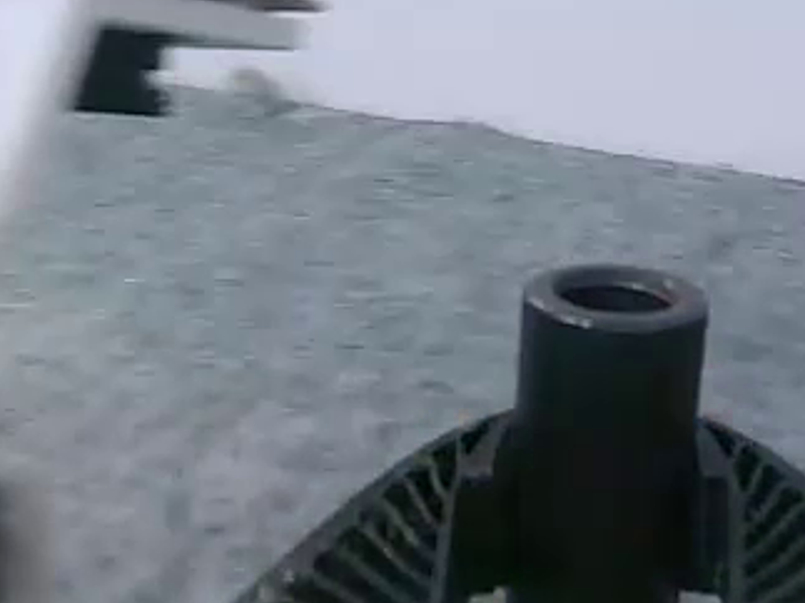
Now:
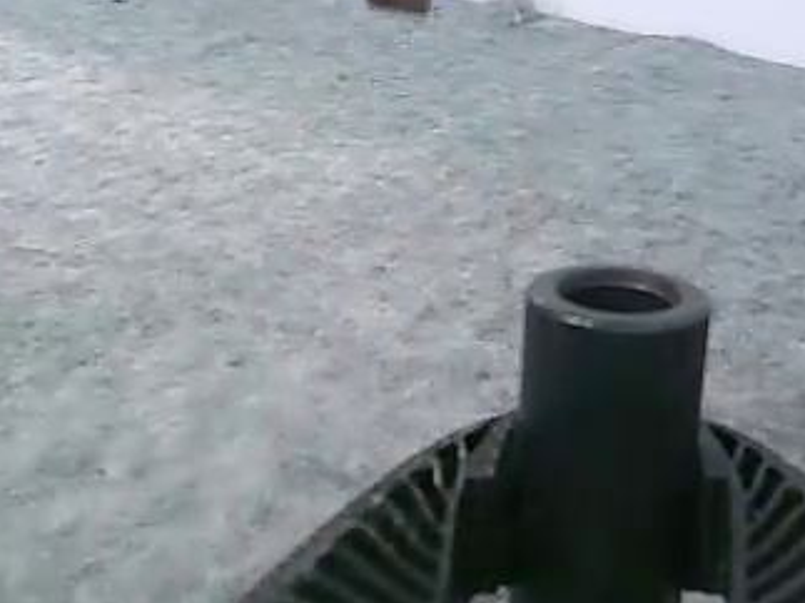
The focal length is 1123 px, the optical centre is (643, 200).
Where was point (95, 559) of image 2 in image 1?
out of view
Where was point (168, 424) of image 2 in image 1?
out of view
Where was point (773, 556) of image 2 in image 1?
on the gripper
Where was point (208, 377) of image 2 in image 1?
out of view
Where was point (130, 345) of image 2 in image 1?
out of view
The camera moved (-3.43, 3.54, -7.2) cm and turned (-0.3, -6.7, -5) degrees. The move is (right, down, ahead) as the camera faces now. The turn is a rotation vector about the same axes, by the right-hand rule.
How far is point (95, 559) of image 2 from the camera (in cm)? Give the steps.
In image 1: out of view, so can't triangulate
Depth by eye ~ 22.3 cm
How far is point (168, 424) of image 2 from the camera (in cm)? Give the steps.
In image 1: out of view, so can't triangulate
Depth by eye ~ 25.7 cm
